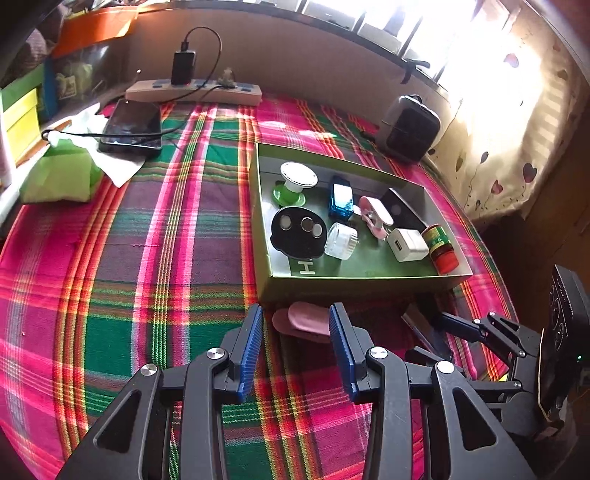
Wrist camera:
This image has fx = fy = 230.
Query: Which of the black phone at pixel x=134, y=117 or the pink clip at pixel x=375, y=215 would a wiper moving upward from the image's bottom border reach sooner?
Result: The pink clip.
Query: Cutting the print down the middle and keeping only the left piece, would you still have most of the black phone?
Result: Yes.
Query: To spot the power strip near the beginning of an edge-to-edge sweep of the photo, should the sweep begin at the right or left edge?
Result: Left.
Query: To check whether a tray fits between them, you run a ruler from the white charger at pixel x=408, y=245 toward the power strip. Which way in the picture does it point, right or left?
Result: Left.
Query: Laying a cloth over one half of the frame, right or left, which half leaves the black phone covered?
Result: Left.
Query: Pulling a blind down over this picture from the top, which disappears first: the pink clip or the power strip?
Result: The power strip.
